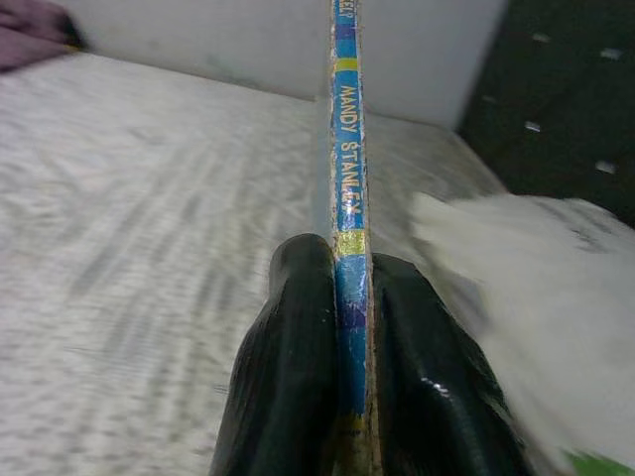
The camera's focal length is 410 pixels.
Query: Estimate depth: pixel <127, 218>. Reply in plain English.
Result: Around 60.0 cm.
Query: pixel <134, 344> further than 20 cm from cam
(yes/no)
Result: yes
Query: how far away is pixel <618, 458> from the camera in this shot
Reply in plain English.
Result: 31.6 cm from the camera.
